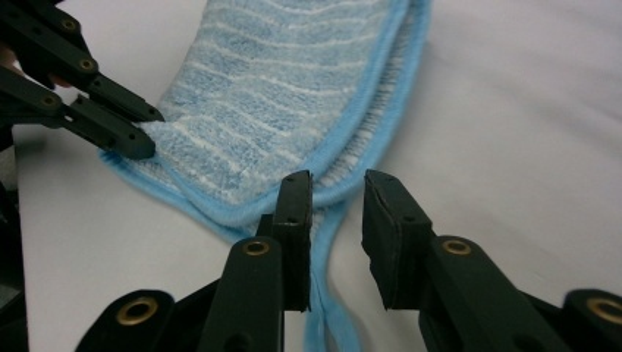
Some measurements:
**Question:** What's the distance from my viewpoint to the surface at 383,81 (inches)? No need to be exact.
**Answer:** Roughly 6 inches

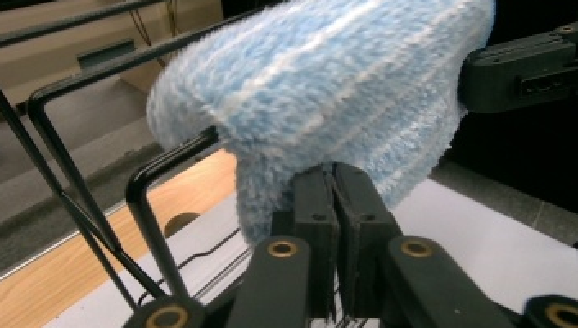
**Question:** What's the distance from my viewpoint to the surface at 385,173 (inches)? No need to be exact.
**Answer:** Roughly 5 inches

